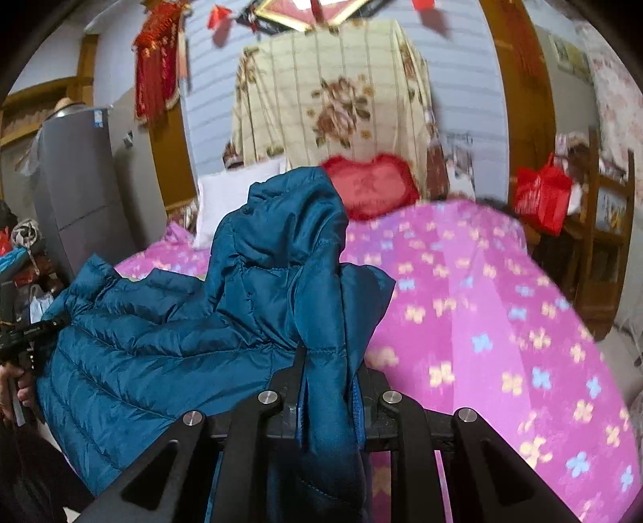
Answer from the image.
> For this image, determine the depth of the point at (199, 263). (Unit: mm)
approximately 734 mm
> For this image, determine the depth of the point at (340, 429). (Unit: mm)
approximately 81 mm
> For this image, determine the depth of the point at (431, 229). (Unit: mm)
approximately 722 mm
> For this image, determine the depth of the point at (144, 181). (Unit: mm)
approximately 1342 mm
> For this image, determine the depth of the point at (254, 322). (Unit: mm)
approximately 176 mm
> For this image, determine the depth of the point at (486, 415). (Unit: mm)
approximately 216 mm
